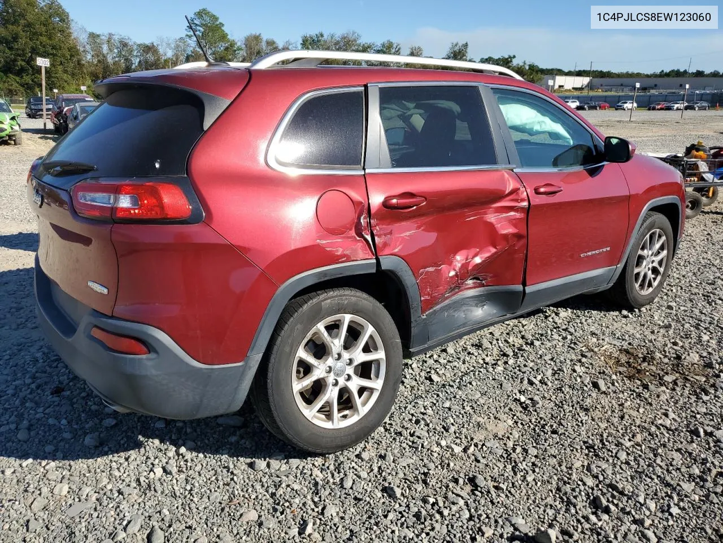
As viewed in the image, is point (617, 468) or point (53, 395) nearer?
point (617, 468)

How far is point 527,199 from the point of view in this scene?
364 centimetres

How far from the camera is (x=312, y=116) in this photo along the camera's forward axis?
9.32ft

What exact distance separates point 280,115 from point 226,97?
25 cm

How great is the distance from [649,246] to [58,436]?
4490 mm

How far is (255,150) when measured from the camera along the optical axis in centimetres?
262

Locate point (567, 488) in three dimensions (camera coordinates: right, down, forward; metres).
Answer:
(0.97, 1.02, 2.77)

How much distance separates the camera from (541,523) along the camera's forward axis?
8.38 feet

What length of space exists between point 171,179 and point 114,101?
855mm

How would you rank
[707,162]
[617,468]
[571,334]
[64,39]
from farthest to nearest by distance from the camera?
[64,39]
[707,162]
[571,334]
[617,468]

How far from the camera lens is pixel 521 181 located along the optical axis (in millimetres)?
3631

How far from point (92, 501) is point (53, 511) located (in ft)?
0.52

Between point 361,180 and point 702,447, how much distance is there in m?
2.26

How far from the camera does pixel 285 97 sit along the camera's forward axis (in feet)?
9.04

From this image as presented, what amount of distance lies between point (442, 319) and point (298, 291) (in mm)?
1014

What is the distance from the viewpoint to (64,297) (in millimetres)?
2863

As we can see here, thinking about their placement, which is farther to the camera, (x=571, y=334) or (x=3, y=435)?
(x=571, y=334)

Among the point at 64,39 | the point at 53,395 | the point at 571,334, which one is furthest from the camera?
the point at 64,39

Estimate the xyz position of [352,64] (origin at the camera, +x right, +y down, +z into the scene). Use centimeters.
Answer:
(-5, -124, 355)

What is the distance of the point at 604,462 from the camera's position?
116 inches

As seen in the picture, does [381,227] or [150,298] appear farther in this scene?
[381,227]

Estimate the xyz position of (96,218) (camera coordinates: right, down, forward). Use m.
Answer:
(-1.11, -0.22, 2.46)

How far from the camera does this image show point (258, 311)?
102 inches
